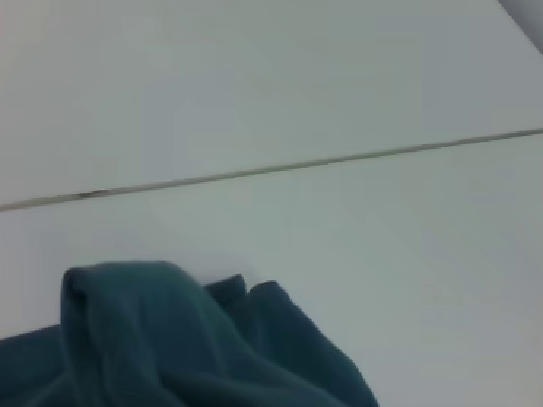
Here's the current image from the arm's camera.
Q: How far does point (x=486, y=276) lie from the point of view of this shot? Use meters.
A: 0.518
Q: Which lies at a shorter distance from the camera: point (x=418, y=188) or point (x=508, y=2)?
A: point (x=418, y=188)
Q: Quick sanity check: point (x=137, y=44) more than 1.1 meters out from the camera? (Y/N)
A: N
Q: How far does the camera sit from point (x=489, y=108)? Use meters.
A: 0.643
Q: Give me the depth of point (x=267, y=69). Use meters.
A: 0.541
Q: Is point (x=356, y=80) more distant from the camera than 0.9 meters? (Y/N)
A: N
